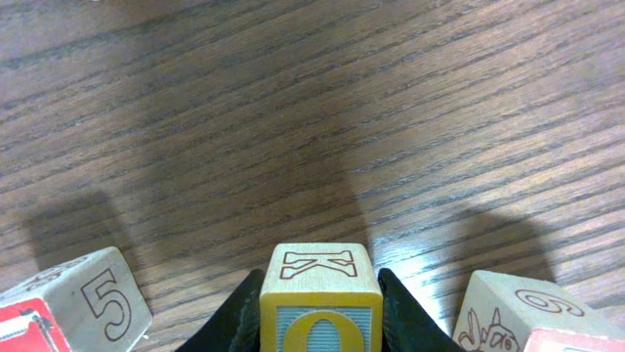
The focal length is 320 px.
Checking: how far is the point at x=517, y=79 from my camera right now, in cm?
The camera is 9.4 cm from the point at x=517, y=79.

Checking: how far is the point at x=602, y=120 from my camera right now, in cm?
The camera is 9.6 cm from the point at x=602, y=120.

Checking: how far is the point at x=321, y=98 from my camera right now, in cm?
The camera is 9.5 cm from the point at x=321, y=98.

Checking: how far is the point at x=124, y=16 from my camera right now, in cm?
The camera is 9.2 cm from the point at x=124, y=16.

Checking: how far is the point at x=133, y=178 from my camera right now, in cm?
The camera is 10.0 cm from the point at x=133, y=178.

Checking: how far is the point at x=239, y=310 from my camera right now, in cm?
The camera is 7.6 cm from the point at x=239, y=310.

